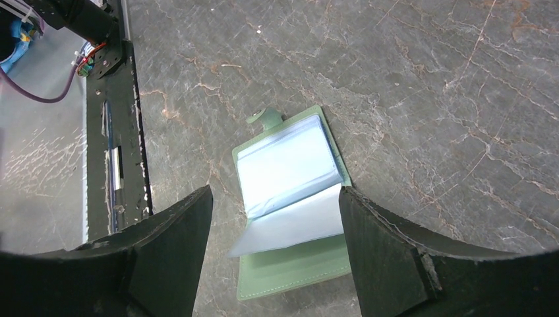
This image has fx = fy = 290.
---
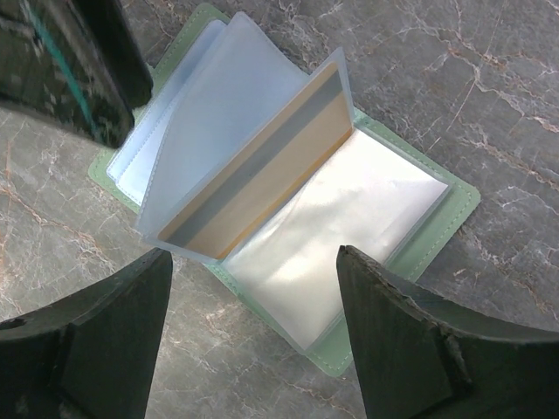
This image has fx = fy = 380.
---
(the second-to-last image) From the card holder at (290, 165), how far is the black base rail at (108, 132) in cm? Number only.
32.4

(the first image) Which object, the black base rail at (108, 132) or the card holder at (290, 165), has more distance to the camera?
black base rail

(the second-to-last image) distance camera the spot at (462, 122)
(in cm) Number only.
21.2

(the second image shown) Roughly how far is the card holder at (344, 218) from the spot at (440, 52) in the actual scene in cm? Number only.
9.0

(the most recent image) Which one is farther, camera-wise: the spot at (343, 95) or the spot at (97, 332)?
spot at (343, 95)

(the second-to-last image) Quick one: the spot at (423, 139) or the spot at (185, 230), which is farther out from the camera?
spot at (423, 139)

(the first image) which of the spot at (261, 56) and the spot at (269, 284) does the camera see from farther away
spot at (261, 56)

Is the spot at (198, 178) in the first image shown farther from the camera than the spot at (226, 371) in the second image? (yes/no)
Yes

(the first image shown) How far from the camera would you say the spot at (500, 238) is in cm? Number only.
18.2

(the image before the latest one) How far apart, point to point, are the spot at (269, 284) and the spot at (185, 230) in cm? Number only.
12.0

